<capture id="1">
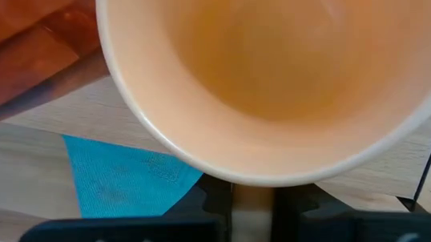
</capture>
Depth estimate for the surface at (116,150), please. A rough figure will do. Approximately 21 centimetres.
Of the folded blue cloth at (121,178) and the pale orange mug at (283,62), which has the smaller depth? The pale orange mug.
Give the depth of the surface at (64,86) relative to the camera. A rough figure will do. Approximately 18 centimetres.
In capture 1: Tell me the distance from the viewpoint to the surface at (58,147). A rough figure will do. Approximately 25 centimetres.
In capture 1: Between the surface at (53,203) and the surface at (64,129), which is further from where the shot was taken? The surface at (53,203).
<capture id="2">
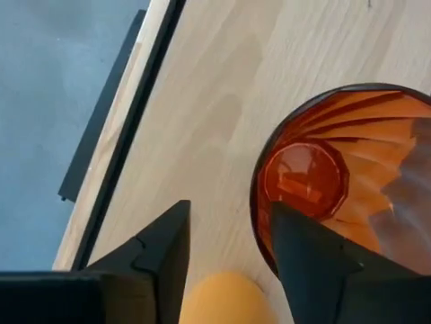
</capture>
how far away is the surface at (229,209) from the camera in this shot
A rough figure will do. Approximately 22 centimetres.
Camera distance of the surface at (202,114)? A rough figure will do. Approximately 22 centimetres.
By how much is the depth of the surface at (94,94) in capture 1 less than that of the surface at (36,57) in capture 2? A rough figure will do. 98 centimetres.
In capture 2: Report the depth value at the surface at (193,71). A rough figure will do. Approximately 22 centimetres.
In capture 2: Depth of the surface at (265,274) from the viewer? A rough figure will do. Approximately 22 centimetres.
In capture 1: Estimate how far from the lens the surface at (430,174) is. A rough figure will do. Approximately 20 centimetres.
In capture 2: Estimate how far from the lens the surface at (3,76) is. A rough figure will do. Approximately 117 centimetres.
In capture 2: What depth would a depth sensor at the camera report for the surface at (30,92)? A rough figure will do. Approximately 116 centimetres.
